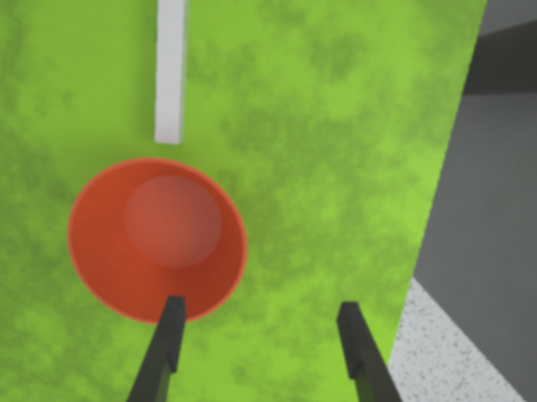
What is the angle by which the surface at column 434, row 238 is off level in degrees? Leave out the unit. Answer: 90
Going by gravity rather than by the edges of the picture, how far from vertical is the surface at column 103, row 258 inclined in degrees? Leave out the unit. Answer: 22
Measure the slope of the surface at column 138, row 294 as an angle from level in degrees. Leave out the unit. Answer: 69
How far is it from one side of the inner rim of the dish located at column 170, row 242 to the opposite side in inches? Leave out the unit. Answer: 4
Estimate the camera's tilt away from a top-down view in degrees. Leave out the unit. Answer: 16
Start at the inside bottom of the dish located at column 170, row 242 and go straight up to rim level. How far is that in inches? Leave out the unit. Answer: 2
